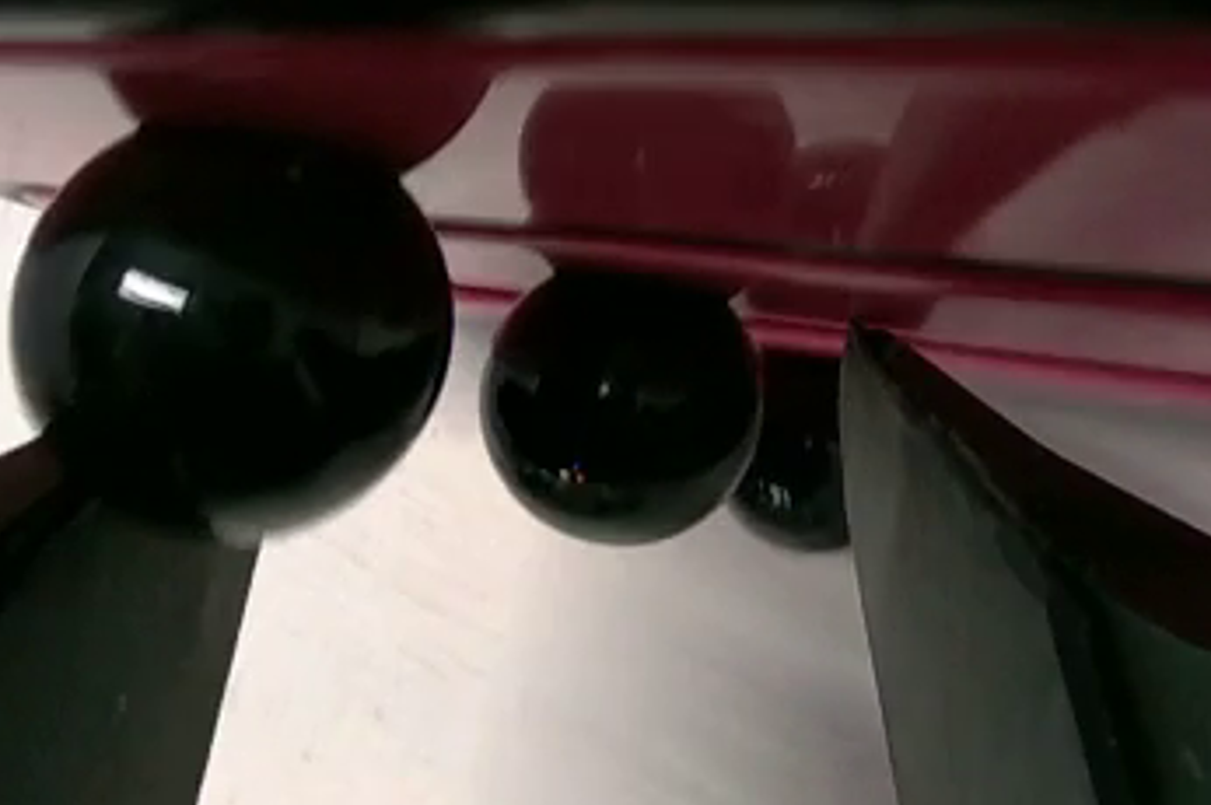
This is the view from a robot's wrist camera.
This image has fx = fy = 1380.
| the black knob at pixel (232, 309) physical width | 31 millimeters |
